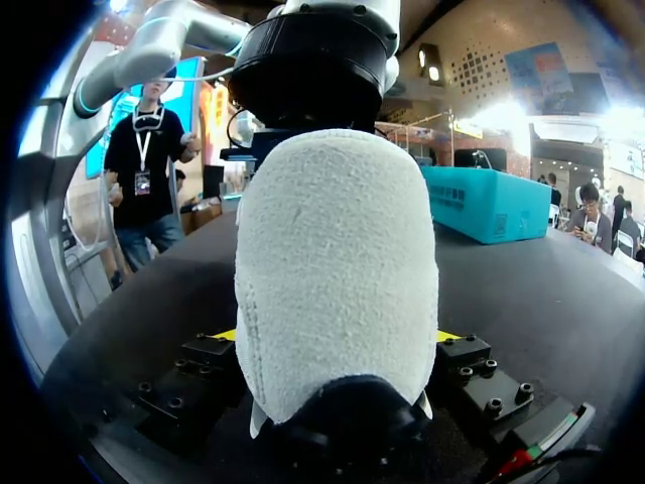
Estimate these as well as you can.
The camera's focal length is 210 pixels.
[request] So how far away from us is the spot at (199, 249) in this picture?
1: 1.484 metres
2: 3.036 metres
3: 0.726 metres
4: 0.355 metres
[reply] 4
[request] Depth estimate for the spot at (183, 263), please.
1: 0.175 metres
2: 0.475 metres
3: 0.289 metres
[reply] 3
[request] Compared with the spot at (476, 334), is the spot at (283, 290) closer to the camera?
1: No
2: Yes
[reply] 2
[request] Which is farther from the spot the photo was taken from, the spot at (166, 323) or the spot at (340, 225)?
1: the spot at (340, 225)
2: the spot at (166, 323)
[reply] 2
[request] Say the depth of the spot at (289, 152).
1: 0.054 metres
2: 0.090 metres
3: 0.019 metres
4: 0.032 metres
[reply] 1
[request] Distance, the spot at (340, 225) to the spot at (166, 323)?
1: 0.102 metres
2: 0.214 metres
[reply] 2
